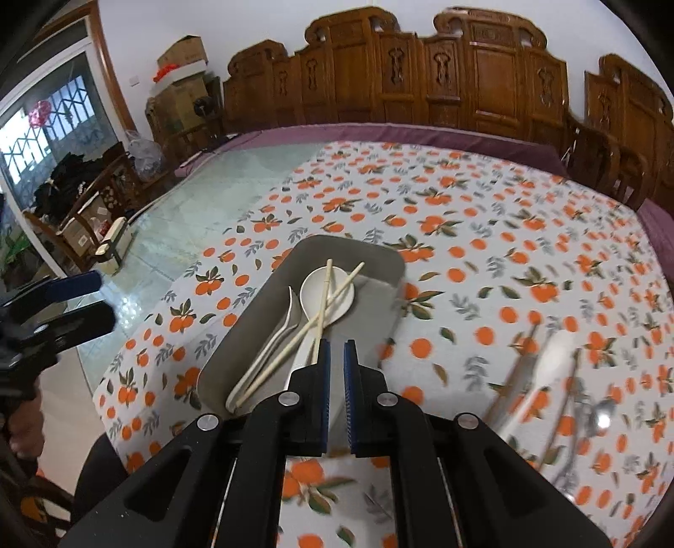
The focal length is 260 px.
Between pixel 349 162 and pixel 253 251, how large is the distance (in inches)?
12.23

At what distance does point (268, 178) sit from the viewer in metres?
0.56

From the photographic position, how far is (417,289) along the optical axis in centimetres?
27.7

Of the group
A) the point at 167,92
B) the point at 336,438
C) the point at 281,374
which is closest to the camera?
the point at 336,438

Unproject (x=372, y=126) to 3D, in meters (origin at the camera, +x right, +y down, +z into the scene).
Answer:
(0.171, -0.733, 1.039)

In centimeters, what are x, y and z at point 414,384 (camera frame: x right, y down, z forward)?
(7.0, 8.8, 21.1)

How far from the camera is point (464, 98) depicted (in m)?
0.82

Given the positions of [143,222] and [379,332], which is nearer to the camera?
[379,332]

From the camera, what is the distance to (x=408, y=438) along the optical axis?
62 millimetres

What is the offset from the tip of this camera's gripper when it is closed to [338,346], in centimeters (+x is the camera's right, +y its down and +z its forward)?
(0.2, 2.4, 12.0)

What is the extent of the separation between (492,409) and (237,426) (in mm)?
208

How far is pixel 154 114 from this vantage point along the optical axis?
1.26 metres

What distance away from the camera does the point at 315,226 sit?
386 mm

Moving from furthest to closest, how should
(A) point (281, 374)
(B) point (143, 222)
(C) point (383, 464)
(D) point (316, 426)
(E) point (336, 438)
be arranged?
1. (B) point (143, 222)
2. (A) point (281, 374)
3. (E) point (336, 438)
4. (C) point (383, 464)
5. (D) point (316, 426)

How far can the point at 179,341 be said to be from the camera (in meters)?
0.29

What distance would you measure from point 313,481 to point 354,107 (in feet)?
4.70

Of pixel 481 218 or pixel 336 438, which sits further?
pixel 481 218

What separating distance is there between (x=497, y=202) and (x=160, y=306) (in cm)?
57.3

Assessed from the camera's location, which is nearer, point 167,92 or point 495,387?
point 495,387

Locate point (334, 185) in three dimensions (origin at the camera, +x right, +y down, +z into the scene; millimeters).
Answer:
(-1, -188, 467)

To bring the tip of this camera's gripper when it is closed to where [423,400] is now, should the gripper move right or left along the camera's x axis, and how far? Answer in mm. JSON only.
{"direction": "right", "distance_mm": 75}

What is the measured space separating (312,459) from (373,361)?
105mm

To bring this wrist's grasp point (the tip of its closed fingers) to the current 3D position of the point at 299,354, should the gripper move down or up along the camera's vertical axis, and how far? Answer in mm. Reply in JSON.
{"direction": "down", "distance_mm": 26}

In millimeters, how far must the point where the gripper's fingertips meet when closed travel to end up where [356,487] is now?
130

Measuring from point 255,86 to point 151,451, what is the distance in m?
1.88

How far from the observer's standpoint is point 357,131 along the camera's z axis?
102.0 cm

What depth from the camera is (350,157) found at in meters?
0.54
